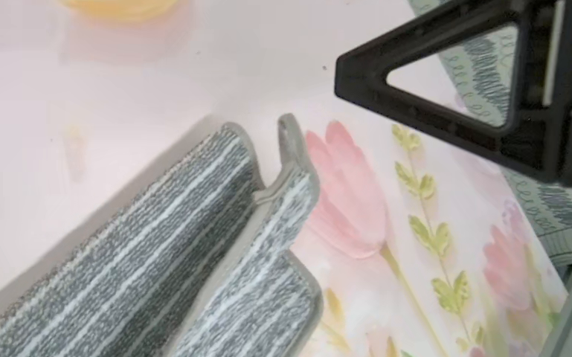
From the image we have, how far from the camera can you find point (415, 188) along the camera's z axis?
45.1 centimetres

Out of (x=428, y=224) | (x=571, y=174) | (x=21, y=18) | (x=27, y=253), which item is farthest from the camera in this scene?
(x=428, y=224)

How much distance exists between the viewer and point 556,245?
2.085ft

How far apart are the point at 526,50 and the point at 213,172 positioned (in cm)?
16.7

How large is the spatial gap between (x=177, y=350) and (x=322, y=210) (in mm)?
160

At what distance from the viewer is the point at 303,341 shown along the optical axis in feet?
0.979

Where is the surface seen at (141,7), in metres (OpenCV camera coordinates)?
(-0.094, -0.102, 0.319)

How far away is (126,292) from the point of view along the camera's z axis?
0.239 m

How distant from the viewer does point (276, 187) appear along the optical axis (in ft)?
0.947

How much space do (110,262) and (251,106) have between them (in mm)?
156

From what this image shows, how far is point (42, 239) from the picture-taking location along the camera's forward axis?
0.723 ft

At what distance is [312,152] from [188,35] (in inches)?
4.64

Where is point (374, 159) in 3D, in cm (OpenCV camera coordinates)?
(6.6, -1.2, 42.8)

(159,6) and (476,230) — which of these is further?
(476,230)

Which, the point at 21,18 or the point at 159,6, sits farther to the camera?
the point at 159,6

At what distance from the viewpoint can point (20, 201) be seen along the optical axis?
0.721 feet

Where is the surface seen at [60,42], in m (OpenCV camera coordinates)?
(-0.127, -0.072, 0.268)

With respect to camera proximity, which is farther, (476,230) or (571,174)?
(476,230)

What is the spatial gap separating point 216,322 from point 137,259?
0.174 feet

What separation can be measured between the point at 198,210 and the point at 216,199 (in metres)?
0.016

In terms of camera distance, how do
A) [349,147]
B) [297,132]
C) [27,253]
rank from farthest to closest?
[349,147]
[297,132]
[27,253]

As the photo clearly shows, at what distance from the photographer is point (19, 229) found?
214mm

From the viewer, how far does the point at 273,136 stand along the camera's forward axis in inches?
14.03
